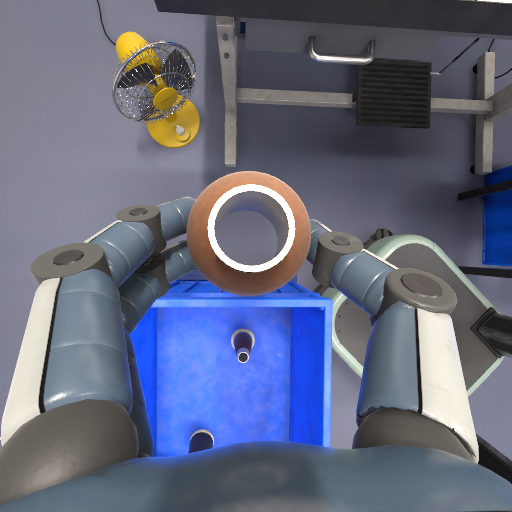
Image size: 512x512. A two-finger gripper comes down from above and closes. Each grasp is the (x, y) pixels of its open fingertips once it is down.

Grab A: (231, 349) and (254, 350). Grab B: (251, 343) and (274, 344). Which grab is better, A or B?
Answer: A

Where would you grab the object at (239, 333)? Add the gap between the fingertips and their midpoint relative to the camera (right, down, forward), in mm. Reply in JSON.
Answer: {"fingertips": [[228, 348], [258, 347]], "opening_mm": 74, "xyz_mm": [-31, 226, 614]}

